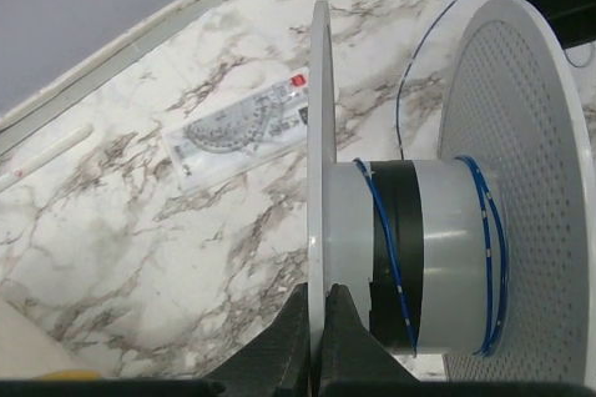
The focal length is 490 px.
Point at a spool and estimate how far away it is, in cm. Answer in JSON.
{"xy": [509, 305], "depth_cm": 16.3}
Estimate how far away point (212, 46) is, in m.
0.546
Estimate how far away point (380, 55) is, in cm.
53.9
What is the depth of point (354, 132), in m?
0.522
